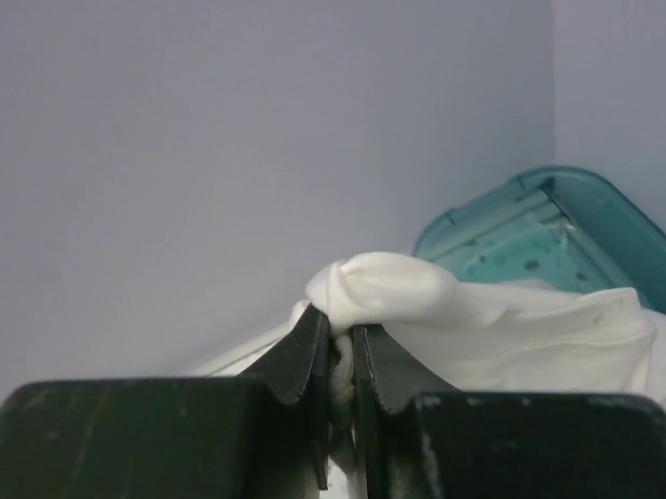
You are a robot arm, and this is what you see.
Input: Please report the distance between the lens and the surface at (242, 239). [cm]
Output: 52.6cm.
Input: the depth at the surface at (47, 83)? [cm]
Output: 34.3cm.
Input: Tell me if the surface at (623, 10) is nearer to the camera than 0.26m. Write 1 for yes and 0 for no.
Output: 0
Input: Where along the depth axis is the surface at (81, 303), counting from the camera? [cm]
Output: 53.0cm.
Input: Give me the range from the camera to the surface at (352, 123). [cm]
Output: 44.8cm.
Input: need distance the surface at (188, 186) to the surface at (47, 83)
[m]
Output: 0.147m.
